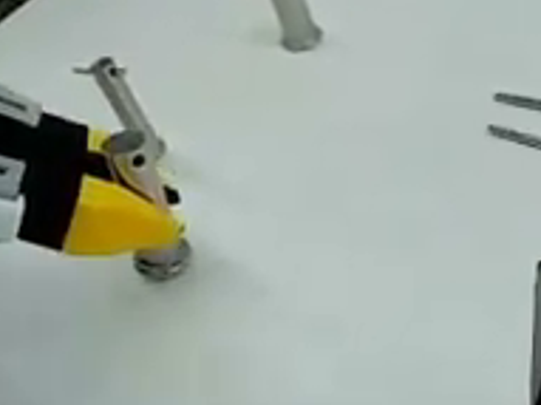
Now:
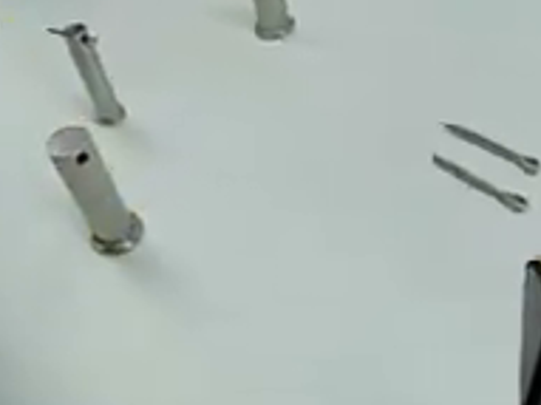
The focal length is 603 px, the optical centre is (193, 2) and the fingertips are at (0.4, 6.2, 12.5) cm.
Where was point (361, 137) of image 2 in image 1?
[406, 124]
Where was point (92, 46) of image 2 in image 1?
[121, 78]
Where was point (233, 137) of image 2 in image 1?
[274, 147]
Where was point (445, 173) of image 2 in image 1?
[502, 140]
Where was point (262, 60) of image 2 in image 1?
[292, 71]
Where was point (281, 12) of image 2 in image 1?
[307, 23]
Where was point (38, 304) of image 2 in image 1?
[88, 340]
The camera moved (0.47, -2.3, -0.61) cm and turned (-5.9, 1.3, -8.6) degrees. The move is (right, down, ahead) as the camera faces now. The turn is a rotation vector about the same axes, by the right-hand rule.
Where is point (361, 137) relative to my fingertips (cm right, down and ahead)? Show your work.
In image 1: (406, 124)
Lens distortion: noticeable, but triangulation still works here
Without the rotation = (406, 124) rotated by (5.9, -1.3, 8.6) degrees = (372, 89)
Parallax in y = 89 − 137 = -48 px
Pixels from centre = 89 − 2 = 87 px
Depth = (focal length × move down − pixels from centre × move ahead) / parallax = (603 × (-2.3) − 87 × (-0.61)) / (-48) = (-1386.9 − (-53.07)) / (-48) = -1333.83 / (-48) = 27.8 cm
Right of the camera ≈ 8.1 cm
Down from the camera ≈ 6.5 cm
Offset = (right, down, depth) − fingertips = (8.1, 6.5, 27.8) − (0.4, 6.2, 12.5) = (7.7, 0.3, 15.3) cm
Between the fingers? no
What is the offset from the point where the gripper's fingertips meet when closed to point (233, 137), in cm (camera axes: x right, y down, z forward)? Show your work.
In image 1: (274, 147)
Lens distortion: small
Without the rotation = (274, 147) rotated by (5.9, -1.3, 8.6) degrees = (241, 92)
Parallax in y = 92 − 137 = -45 px
Pixels from centre = 92 − 2 = 90 px
Depth = (focal length × move down − pixels from centre × move ahead) / parallax = (603 × (-2.3) − 90 × (-0.61)) / (-45) = (-1386.9 − (-54.9)) / (-45) = -1332 / (-45) = 29.6 cm
Right of the camera = (x − centre x) × depth / focal length = (233 − 193) × 29.6 / 603 = 2.0 cm
Down from the camera = (y − centre y) × depth / focal length = (137 − 2) × 29.6 / 603 = 6.6 cm
Offset = (right, down, depth) − fingertips = (2.0, 6.6, 29.6) − (0.4, 6.2, 12.5) = (1.6, 0.4, 17.1) cm
Between the fingers? no
